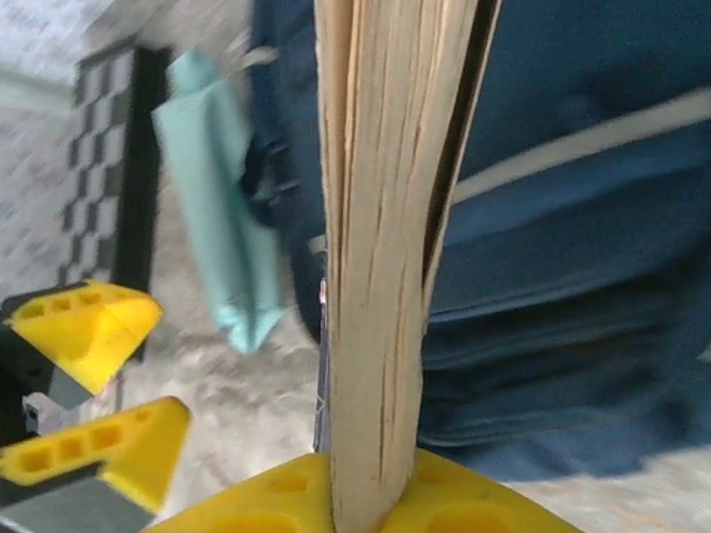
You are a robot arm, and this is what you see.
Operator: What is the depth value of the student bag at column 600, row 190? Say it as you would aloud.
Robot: twenty-two centimetres
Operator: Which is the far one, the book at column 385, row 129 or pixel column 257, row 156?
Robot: pixel column 257, row 156
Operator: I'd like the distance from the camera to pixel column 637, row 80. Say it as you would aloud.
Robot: twenty-one centimetres
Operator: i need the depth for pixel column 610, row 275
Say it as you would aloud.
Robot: twenty-one centimetres
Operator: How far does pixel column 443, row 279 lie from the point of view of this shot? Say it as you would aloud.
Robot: twenty-eight centimetres
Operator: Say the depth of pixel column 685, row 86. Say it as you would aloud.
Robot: twenty centimetres
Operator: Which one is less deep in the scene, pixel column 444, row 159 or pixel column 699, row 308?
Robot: pixel column 444, row 159
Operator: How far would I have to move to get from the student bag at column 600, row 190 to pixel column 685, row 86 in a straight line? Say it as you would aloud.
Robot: four centimetres
